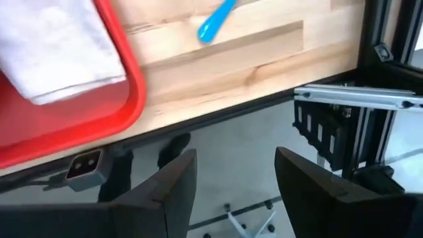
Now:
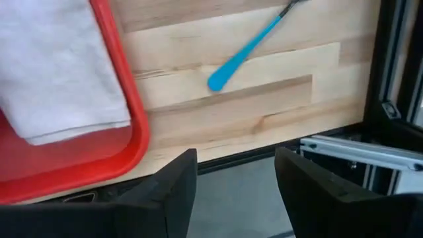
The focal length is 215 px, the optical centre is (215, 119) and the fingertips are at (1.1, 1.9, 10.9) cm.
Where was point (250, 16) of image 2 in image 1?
out of view
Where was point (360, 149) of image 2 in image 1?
[353, 94]
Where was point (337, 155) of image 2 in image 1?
[330, 101]
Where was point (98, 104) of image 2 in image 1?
[93, 61]
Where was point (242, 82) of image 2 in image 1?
[232, 32]
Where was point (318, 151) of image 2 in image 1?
[311, 99]
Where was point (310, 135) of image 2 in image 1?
[304, 84]
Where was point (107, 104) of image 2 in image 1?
[101, 61]
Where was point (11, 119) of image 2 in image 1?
[13, 80]
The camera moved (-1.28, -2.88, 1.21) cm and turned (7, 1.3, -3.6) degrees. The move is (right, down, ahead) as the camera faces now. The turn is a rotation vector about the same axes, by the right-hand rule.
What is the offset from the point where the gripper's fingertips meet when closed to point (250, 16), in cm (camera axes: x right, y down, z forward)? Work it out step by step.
Same point in image 1: out of view, so can't triangulate
Depth ≈ 24.2 cm
Right of the camera = (x − centre x) × depth / focal length = (250 − 215) × 24.2 / 215 = 3.9 cm
Down from the camera = (y − centre y) × depth / focal length = (16 − 119) × 24.2 / 215 = -11.6 cm
From the fingertips = (right, down, depth) − fingertips = (3.9, -11.6, 24.2) − (1.1, 1.9, 10.9) = (2.8, -13.5, 13.3) cm
Would the fingertips close on that exact spot? no
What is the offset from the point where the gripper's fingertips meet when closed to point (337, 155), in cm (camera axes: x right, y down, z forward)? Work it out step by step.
Same point in image 1: (330, 101)
Lens distortion: small
Without the rotation = (330, 101) rotated by (-7, -1.3, 3.6) degrees = (324, 134)
Parallax in y = 134 − 155 = -21 px
Pixels from centre = 134 − 119 = 15 px
Depth = (focal length × move down − pixels from centre × move ahead) / parallax = (215 × (-2.88) − 15 × 1.21) / (-21) = (-619.2 − 18.15) / (-21) = -637.35 / (-21) = 30.4 cm
Right of the camera ≈ 17.5 cm
Down from the camera ≈ 5.1 cm
From the fingertips = (right, down, depth) − fingertips = (17.5, 5.1, 30.4) − (1.1, 1.9, 10.9) = (16.4, 3.2, 19.5) cm
Would the fingertips close on that exact spot? no
